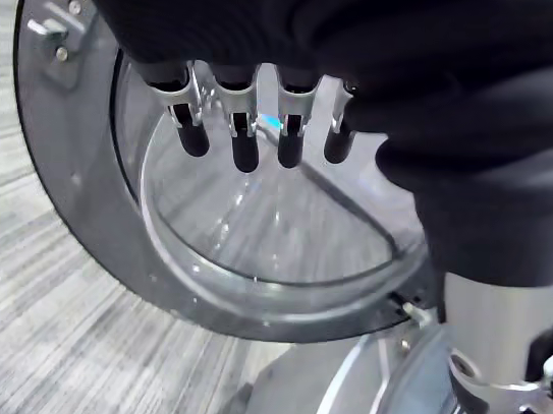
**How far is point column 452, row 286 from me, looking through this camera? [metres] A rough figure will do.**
about 0.08 metres

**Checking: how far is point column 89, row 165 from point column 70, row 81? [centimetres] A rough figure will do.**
about 6 centimetres

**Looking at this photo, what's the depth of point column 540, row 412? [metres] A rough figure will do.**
about 0.18 metres

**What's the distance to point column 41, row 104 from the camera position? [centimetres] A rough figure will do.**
about 24 centimetres

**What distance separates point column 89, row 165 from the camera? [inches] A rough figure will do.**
about 10 inches

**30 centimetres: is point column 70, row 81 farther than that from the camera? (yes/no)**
no

